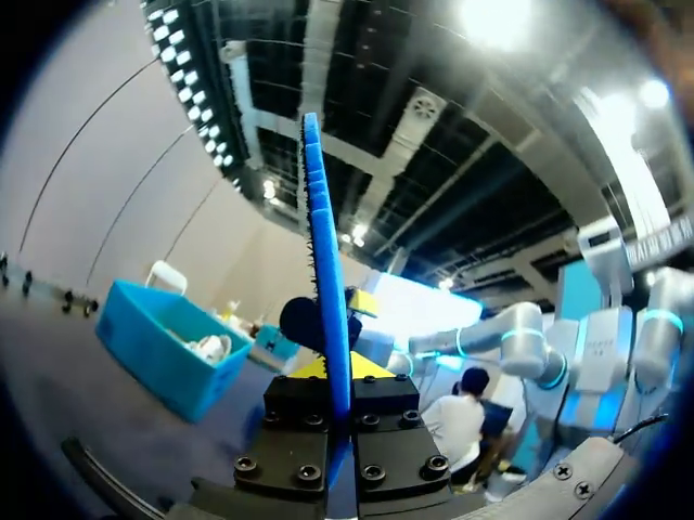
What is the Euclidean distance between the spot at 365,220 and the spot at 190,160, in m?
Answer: Estimated: 4.82 metres.
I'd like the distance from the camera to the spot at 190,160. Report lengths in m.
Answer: 1.59 metres, roughly.
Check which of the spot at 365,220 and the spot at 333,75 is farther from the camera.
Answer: The spot at 365,220 lies farther out.
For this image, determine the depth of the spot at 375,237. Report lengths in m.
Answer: Approximately 6.49 metres.
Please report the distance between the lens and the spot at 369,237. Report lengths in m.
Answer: 6.56 metres, roughly.
